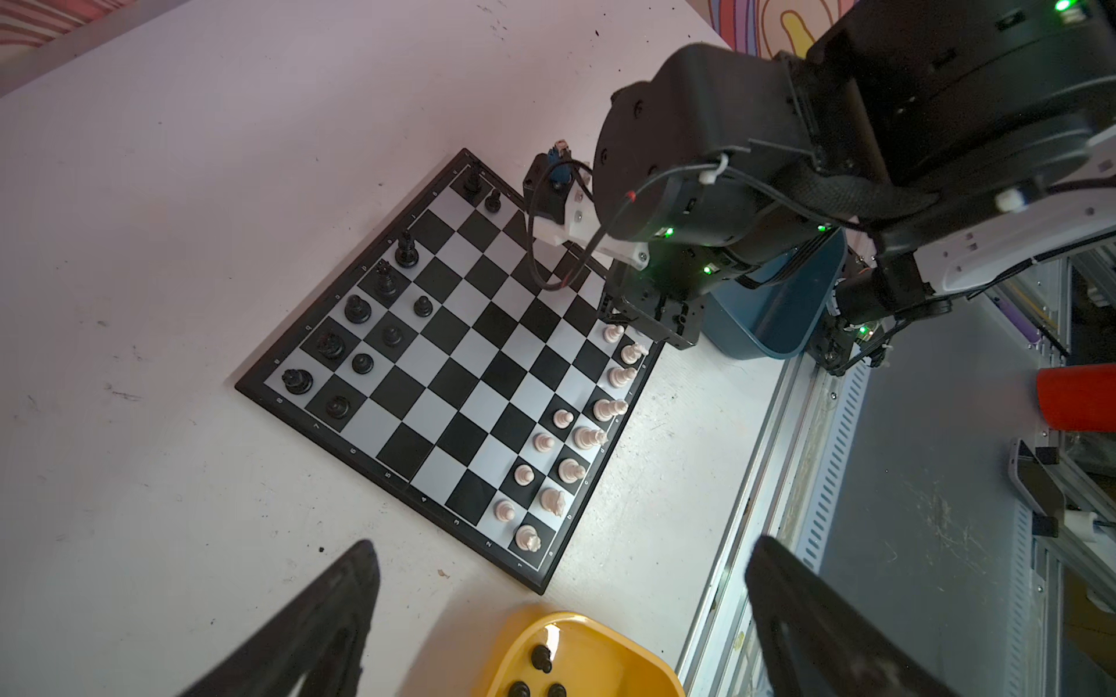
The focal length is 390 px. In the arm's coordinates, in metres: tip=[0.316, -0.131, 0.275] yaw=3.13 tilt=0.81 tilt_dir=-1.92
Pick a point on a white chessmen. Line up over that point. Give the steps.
White chessmen: pixel (571, 470)
Where the gripper would land: (457, 495)
Gap right in the picture ≈ 0.095 m
Gap up in the picture ≈ 0.017 m
Picture right, in the arm's axes = (cos(yaw), sin(yaw)) = (cos(3.13), sin(3.13)) = (-1.000, 0.012)
Picture up, in the arm's axes = (-sin(yaw), cos(yaw)) = (-0.012, -1.000)
Move = gap right × picture right + gap up × picture up = 0.095 × (-1.000, 0.012) + 0.017 × (-0.012, -1.000) = (-0.095, -0.016) m
New position = tip + move = (0.316, -0.131) + (-0.095, -0.016) = (0.221, -0.147) m
Distance to move = √((-0.095)² + (-0.016)²) = 0.096 m
Lined up before moving (within 0.02 m)? 0.096 ≥ 0.02, so no
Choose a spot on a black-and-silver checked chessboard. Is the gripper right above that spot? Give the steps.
Black-and-silver checked chessboard: pixel (509, 356)
Where the gripper would land: (457, 495)
Gap right in the picture ≈ 0.040 m
Gap up in the picture ≈ 0.111 m
Picture right, in the arm's axes = (cos(yaw), sin(yaw)) = (cos(3.13), sin(3.13)) = (-1.000, 0.012)
Picture up, in the arm's axes = (-sin(yaw), cos(yaw)) = (-0.012, -1.000)
Move = gap right × picture right + gap up × picture up = 0.040 × (-1.000, 0.012) + 0.111 × (-0.012, -1.000) = (-0.041, -0.111) m
New position = tip + move = (0.316, -0.131) + (-0.041, -0.111) = (0.275, -0.242) m
Distance to move = √((-0.041)² + (-0.111)²) = 0.118 m
Lined up (within 0.02 m)? 0.118 ≥ 0.02, so no
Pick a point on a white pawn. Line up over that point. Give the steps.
White pawn: pixel (622, 376)
Where the gripper would land: (457, 495)
Gap right in the picture ≈ 0.149 m
Gap up in the picture ≈ 0.099 m
Picture right, in the arm's axes = (cos(yaw), sin(yaw)) = (cos(3.13), sin(3.13)) = (-1.000, 0.012)
Picture up, in the arm's axes = (-sin(yaw), cos(yaw)) = (-0.012, -1.000)
Move = gap right × picture right + gap up × picture up = 0.149 × (-1.000, 0.012) + 0.099 × (-0.012, -1.000) = (-0.150, -0.097) m
New position = tip + move = (0.316, -0.131) + (-0.150, -0.097) = (0.166, -0.228) m
Distance to move = √((-0.150)² + (-0.097)²) = 0.179 m
Lined up before moving (within 0.02 m)? 0.179 ≥ 0.02, so no
